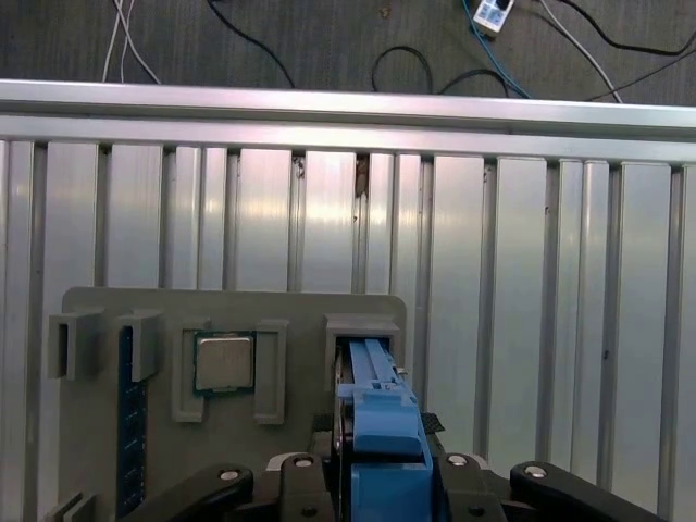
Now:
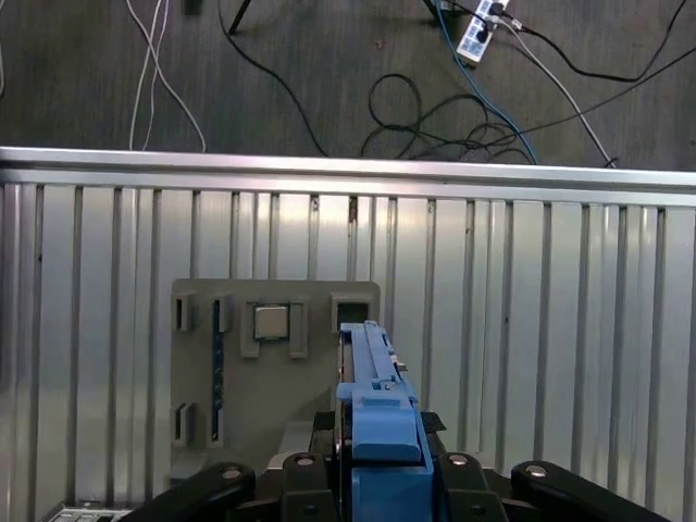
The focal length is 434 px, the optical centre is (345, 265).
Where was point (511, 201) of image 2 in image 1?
[618, 163]
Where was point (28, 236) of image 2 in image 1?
out of view
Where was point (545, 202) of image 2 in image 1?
[673, 165]
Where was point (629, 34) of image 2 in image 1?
[672, 0]
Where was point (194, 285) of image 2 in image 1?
[97, 300]
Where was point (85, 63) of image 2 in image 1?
[43, 32]
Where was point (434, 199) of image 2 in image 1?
[493, 159]
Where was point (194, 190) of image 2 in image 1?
[101, 144]
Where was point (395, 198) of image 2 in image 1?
[430, 158]
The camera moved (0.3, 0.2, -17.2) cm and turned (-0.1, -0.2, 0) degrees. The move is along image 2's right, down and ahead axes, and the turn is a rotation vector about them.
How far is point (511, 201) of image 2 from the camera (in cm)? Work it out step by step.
In image 1: (618, 163)
Lens distortion: small
Corrected for the turn = (618, 163) rotated by (0.1, 0.2, 0) degrees = (620, 162)
Disparity in x = 620 − 511 = 109 px
Pixels from centre = 620 − 345 = 275 px
Depth = (focal length × move right − pixels from centre × move ahead) / disparity = (434 × 0.3 − 275 × (-17.2)) / 109 = (130.2 − (-4730)) / 109 = 4860.2 / 109 = 44.6 cm
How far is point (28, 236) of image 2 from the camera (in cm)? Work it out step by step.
In image 1: out of view, so can't triangulate
Depth ≈ 43.5 cm
